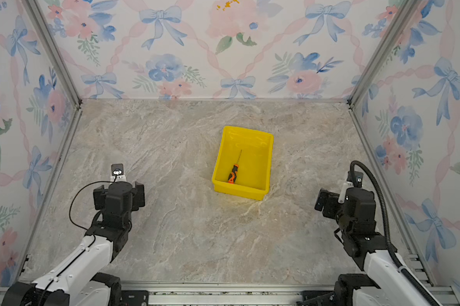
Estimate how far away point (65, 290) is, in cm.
45.5
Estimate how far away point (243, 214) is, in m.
0.92
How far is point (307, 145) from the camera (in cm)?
108.8
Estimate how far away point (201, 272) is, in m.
0.81
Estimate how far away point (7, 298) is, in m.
0.43
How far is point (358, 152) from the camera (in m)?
1.07
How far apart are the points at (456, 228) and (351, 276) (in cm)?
34.3
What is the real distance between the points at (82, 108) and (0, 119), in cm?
45.6
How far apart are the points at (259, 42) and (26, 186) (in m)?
0.92
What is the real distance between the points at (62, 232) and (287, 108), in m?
0.93
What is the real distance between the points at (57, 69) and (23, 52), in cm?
18.2
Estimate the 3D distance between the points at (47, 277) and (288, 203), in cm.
71.5
